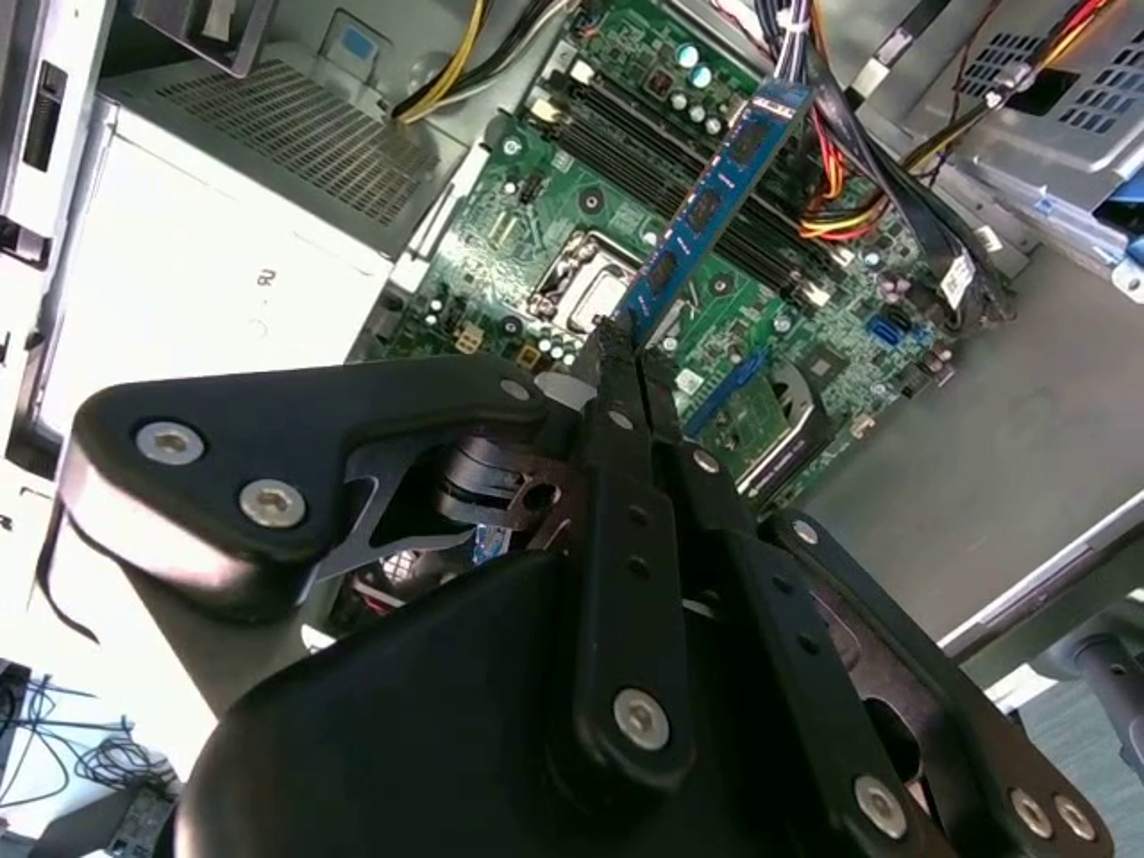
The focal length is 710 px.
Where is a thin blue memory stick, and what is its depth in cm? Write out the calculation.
Position in the image: (769, 117)
Opposite edges: (633, 317), (792, 84)
Size in pixels = sqrt((792 - 633)^2 + (317 - 84)^2) = 282 px
Real size: about 6.3 cm
Distance = focal length * real size / size in pixels = 710 * 6.3 / 282 = 15.9 cm
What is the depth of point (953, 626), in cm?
26.3
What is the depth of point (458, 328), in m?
0.360
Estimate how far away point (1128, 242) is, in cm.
18.7
